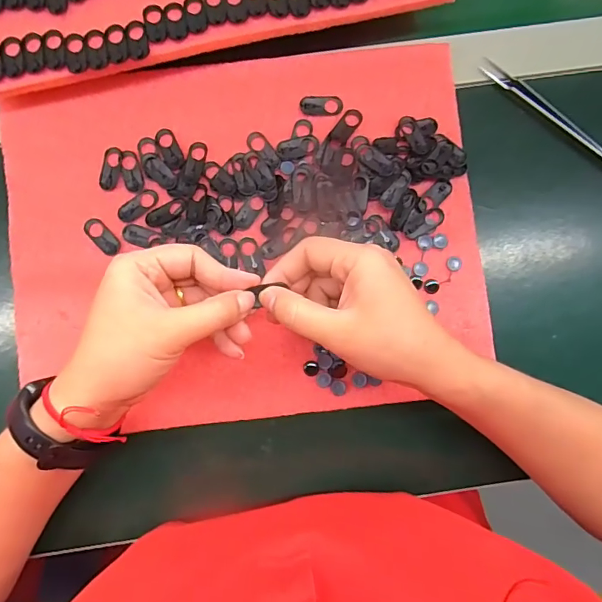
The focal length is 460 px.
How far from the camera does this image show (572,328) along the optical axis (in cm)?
35.5

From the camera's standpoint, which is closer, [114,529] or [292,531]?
[292,531]

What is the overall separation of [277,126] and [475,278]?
18.6 cm

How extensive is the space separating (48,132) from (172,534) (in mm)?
292

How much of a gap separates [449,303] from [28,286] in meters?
0.31

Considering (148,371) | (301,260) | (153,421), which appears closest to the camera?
(148,371)

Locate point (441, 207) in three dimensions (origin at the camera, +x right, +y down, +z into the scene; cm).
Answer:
(10.5, -7.0, 34.3)

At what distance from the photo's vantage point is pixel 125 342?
240 millimetres

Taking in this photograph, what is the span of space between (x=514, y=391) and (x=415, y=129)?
0.20 metres

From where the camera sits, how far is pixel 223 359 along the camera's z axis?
33.3 centimetres

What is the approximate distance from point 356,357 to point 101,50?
0.27 meters

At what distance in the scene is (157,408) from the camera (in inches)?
12.85

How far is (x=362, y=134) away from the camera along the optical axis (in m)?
0.34

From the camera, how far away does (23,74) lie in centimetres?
30.7

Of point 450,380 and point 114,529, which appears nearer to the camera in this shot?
point 450,380

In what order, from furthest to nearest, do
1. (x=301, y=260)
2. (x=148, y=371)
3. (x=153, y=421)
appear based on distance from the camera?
1. (x=153, y=421)
2. (x=301, y=260)
3. (x=148, y=371)

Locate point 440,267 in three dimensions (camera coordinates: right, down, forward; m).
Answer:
(0.102, -0.025, 0.340)

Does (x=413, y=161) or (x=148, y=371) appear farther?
(x=413, y=161)

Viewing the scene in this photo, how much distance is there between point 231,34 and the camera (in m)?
0.31

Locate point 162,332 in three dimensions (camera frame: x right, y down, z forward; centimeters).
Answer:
(-7.3, 1.6, 24.1)

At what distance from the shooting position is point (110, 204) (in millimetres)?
333

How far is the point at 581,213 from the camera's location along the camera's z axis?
1.178 feet

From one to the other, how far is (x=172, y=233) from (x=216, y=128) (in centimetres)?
8.5
